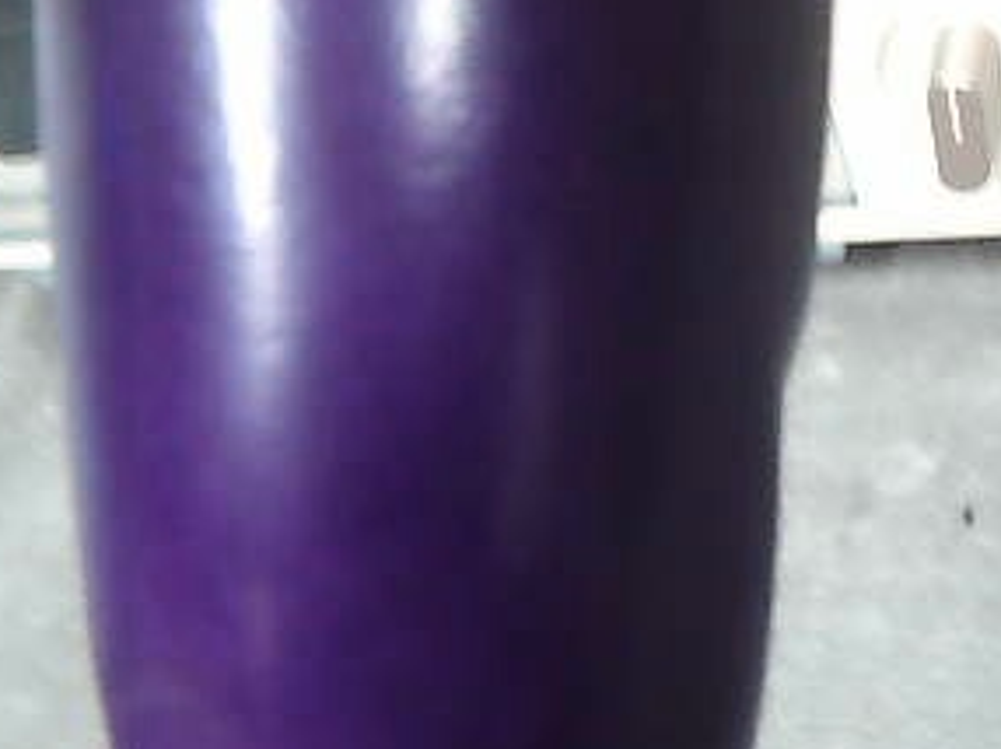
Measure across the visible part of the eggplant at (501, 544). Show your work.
Physical size ≈ 3.7 cm
Edge pixels: (85, 544), (771, 544)
Size in pixels = 771 - 85 = 686 px
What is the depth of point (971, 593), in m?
0.35
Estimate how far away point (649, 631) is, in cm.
8.0
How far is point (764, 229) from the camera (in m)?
0.08
